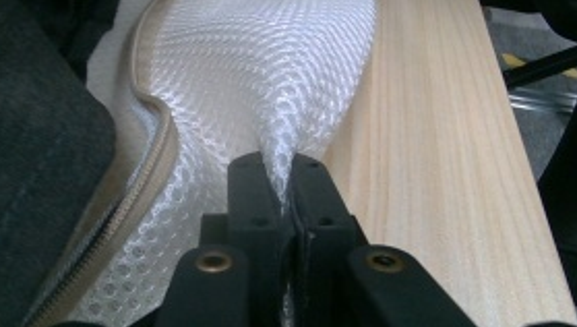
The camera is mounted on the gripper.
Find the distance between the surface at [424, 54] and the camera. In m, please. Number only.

0.196

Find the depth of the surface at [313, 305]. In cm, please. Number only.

8.0

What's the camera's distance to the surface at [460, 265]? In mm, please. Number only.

137

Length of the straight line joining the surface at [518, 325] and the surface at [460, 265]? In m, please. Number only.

0.020

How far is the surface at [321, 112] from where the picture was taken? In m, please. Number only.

0.135

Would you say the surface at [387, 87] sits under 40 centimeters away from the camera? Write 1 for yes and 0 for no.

1

